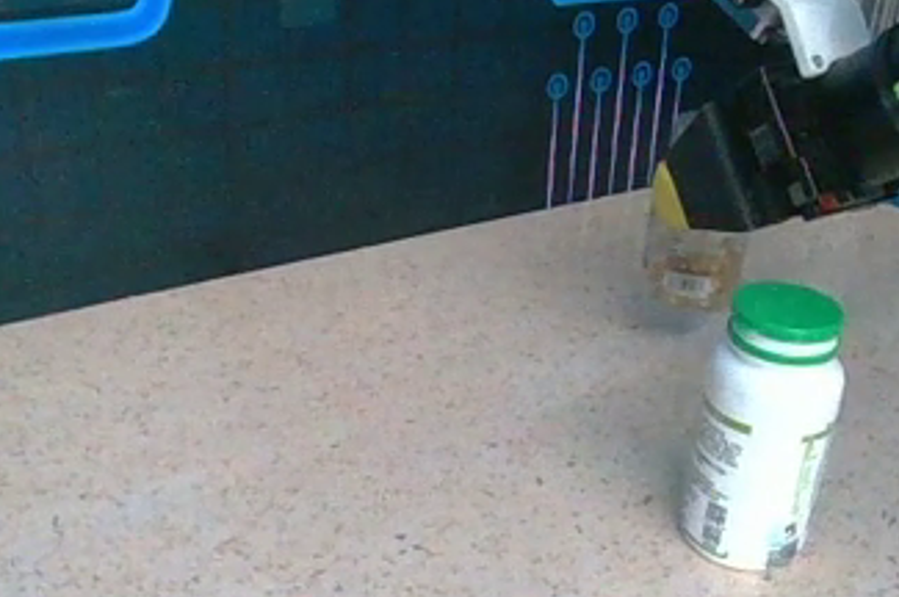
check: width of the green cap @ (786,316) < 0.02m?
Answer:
No.
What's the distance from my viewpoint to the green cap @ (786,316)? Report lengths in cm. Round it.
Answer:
I'd estimate 38cm.
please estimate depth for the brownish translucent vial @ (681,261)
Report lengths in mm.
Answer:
Maybe 565mm.
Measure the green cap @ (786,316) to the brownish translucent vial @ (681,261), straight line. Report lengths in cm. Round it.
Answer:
They're about 18cm apart.
